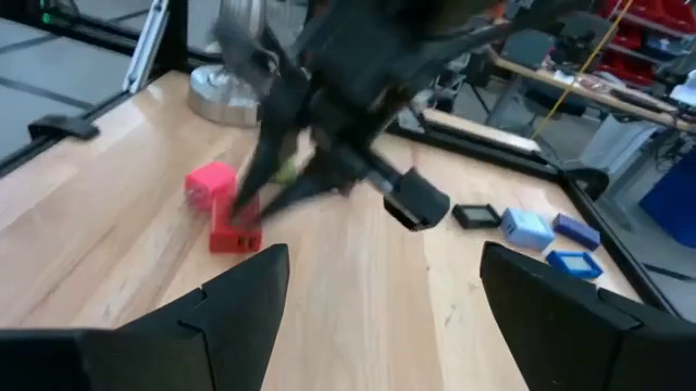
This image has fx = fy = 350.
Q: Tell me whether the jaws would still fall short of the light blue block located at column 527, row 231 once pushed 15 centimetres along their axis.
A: Yep
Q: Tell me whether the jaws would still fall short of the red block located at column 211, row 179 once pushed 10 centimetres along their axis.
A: Yep
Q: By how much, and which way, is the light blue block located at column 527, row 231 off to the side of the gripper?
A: Right 21.3 centimetres
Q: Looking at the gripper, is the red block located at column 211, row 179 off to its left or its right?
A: Left
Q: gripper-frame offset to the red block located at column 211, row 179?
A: Left 14.2 centimetres, down 4.6 centimetres, forward 22.2 centimetres
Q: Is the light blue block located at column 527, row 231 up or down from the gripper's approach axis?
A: Down
